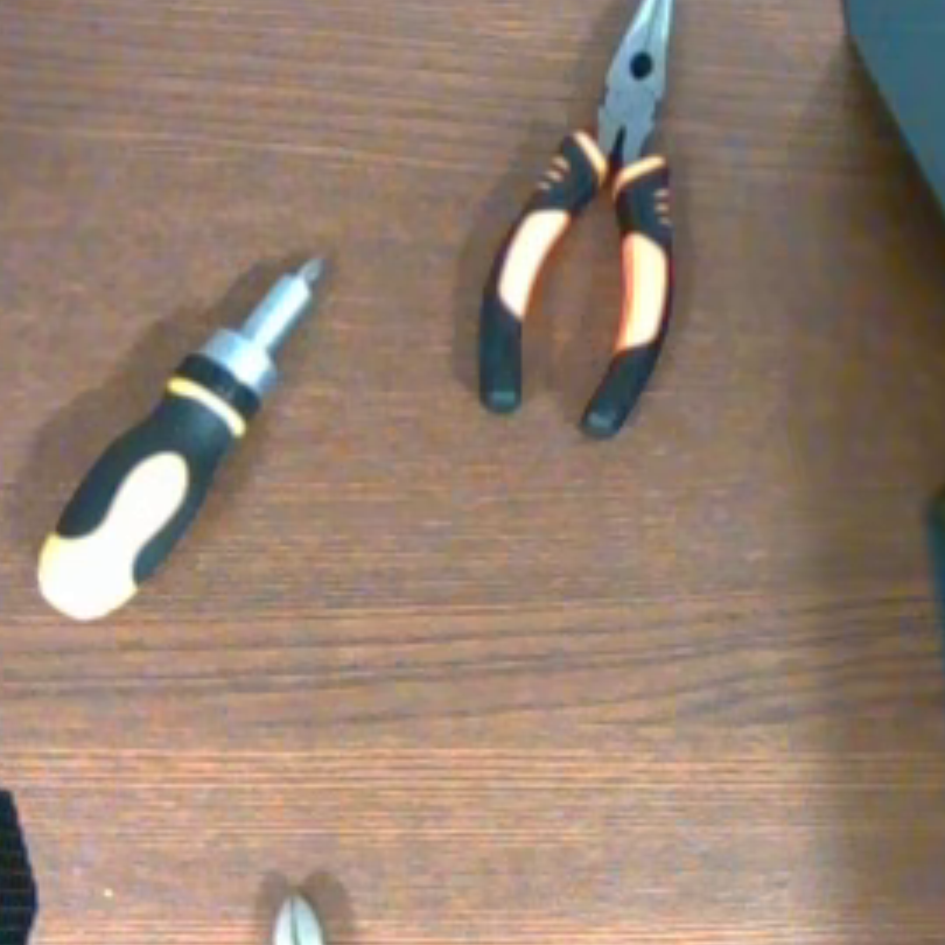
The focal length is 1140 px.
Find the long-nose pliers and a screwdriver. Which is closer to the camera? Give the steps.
Long-nose pliers: at (607, 159), depth ≈ 35.0 cm
Screwdriver: at (131, 509), depth ≈ 29.0 cm
Depths: 29.0 < 35.0
Closer: screwdriver
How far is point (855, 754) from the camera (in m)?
0.327
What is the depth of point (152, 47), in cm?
35.6
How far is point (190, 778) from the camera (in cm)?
30.4
